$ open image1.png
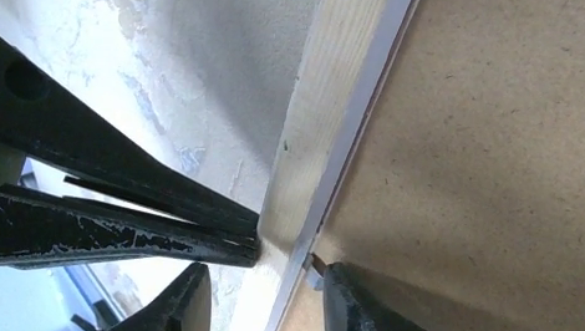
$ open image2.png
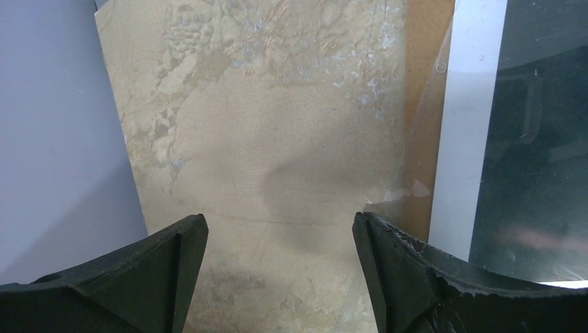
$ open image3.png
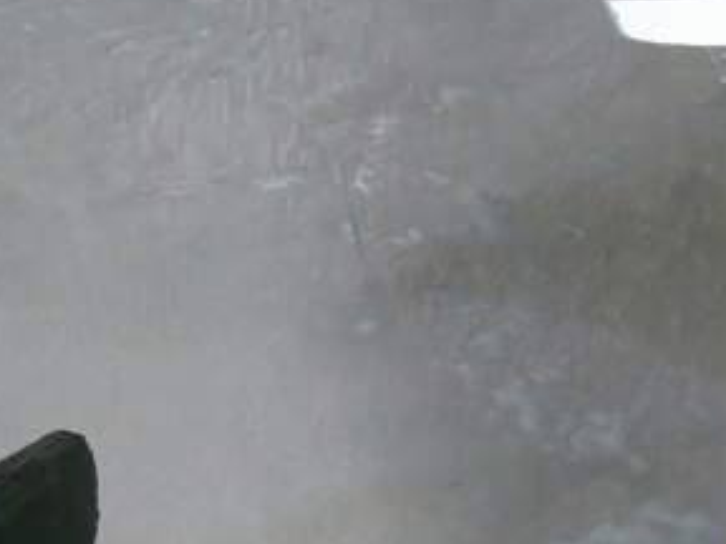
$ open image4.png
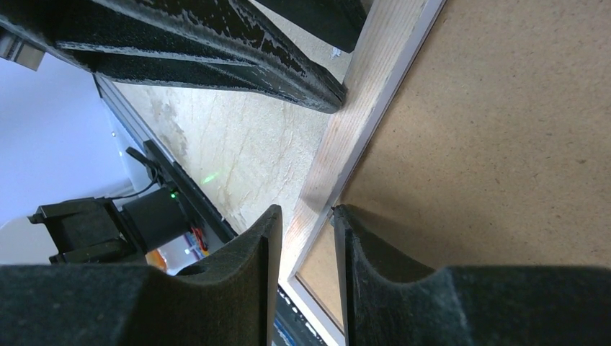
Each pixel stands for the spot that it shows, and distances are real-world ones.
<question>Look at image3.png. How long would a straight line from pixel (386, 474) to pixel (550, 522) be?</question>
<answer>2.9 centimetres.</answer>
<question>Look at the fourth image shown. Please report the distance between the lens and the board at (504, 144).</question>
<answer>8.6 centimetres.</answer>
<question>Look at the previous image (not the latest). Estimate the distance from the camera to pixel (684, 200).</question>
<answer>16.1 centimetres.</answer>
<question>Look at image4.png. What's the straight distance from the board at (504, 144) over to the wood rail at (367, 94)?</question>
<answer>4.2 centimetres.</answer>
